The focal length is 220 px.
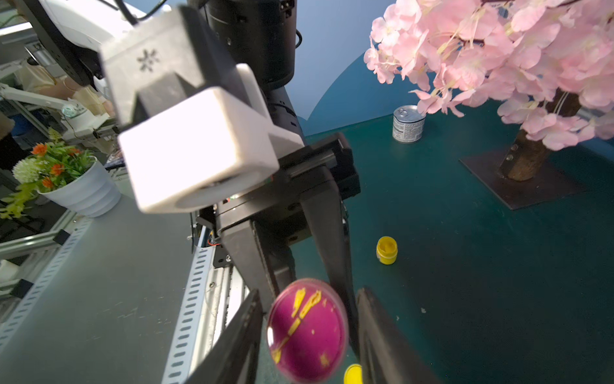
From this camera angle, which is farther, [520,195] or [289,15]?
[520,195]

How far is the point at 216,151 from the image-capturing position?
2.14 inches

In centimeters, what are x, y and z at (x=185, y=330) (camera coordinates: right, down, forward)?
(-20.2, 21.3, 37.5)

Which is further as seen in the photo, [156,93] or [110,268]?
[110,268]

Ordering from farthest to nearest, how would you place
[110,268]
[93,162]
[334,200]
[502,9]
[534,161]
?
1. [93,162]
2. [110,268]
3. [534,161]
4. [502,9]
5. [334,200]

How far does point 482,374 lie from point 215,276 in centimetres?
42.0

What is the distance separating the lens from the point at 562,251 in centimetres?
34.7

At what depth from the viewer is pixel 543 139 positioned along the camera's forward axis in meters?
0.229

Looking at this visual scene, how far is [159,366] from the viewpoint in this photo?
1.142 feet

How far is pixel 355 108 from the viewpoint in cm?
66.8

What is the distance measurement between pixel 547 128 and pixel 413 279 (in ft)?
0.812

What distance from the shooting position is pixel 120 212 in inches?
24.05

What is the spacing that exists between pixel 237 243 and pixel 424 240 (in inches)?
14.66

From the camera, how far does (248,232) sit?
13.0 cm

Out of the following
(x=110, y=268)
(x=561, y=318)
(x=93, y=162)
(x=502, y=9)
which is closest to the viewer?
(x=502, y=9)

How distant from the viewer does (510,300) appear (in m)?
0.320

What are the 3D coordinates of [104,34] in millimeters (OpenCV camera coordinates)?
(-231, -167, 237)

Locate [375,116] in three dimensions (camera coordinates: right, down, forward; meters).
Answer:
(0.220, -0.228, 0.689)

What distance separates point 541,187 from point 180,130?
60.2 centimetres

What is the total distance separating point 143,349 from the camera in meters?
0.368

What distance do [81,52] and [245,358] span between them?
40.3 centimetres

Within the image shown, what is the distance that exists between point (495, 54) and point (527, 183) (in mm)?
377

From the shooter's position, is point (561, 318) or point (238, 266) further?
point (561, 318)
